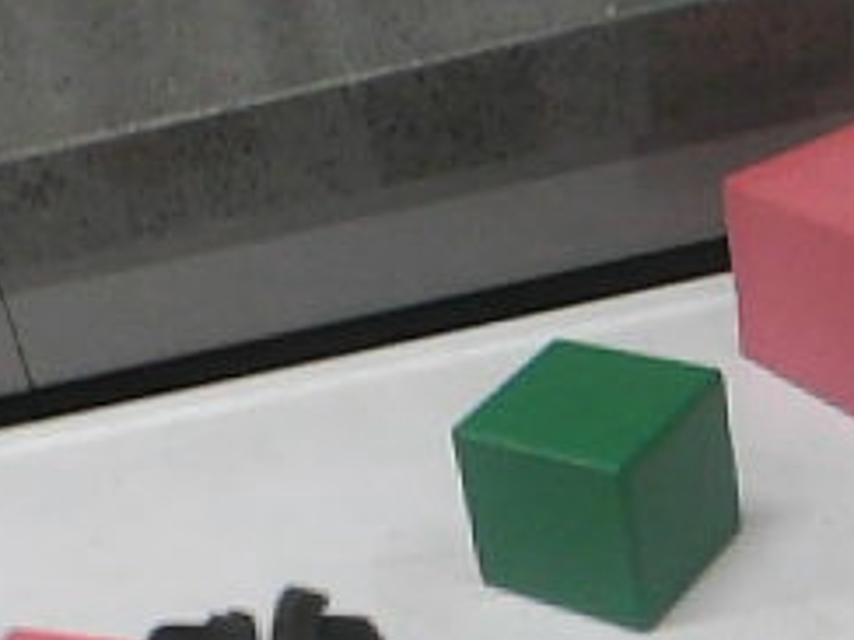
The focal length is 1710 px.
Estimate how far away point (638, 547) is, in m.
0.40
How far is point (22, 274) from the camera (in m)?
0.55
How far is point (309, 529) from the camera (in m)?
0.49
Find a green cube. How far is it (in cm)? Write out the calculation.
Position in the image: (593, 463)
Edges: (459, 460), (735, 508)
Span in pixels = sqrt((735 - 459)**2 + (508 - 460)**2) = 280 px
Actual span ~ 7.1 cm
Distance from the camera = focal length * actual span / span in pixels = 1710 * 7.1 / 280 = 43.4 cm
